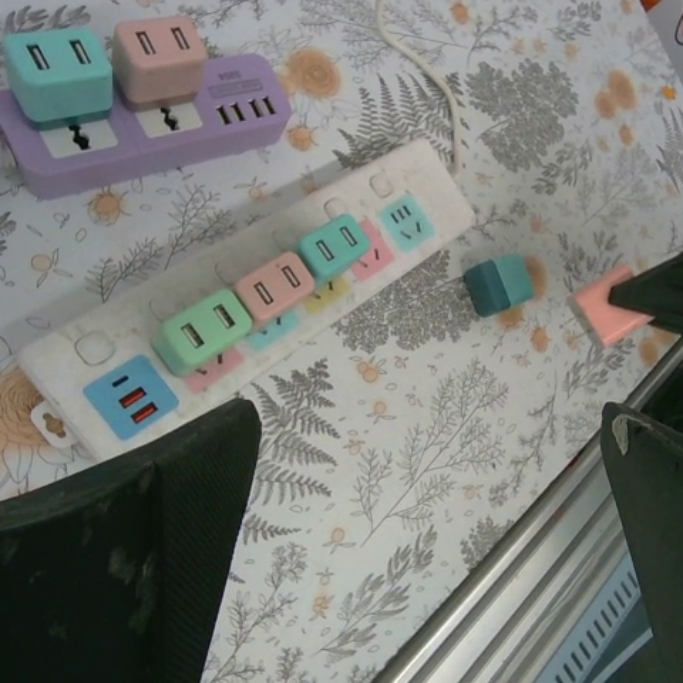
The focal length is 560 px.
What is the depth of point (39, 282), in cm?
30.3
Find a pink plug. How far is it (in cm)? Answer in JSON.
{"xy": [158, 53], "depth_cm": 28.2}
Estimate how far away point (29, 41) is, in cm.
25.4
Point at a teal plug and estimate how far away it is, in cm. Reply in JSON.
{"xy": [60, 70], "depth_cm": 25.9}
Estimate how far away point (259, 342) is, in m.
0.328
